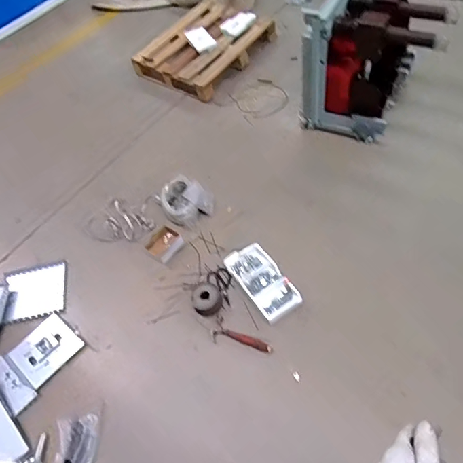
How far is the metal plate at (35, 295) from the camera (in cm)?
170.3
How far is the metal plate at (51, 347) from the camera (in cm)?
154.4
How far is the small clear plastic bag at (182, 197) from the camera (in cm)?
186.0
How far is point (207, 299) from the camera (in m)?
1.55
